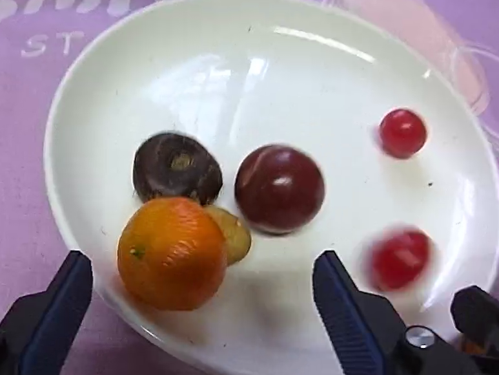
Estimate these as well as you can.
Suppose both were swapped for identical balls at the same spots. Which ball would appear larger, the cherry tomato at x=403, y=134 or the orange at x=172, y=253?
The orange
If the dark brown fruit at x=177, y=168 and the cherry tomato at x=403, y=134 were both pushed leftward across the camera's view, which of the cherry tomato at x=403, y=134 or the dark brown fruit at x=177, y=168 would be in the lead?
The dark brown fruit
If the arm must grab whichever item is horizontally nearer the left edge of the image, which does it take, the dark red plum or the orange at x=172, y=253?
The orange
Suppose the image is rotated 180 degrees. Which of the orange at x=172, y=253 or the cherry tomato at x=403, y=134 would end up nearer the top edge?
The orange
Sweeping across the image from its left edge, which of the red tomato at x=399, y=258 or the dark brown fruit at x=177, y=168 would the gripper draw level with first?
The dark brown fruit
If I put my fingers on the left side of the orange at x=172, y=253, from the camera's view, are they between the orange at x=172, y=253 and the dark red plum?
No
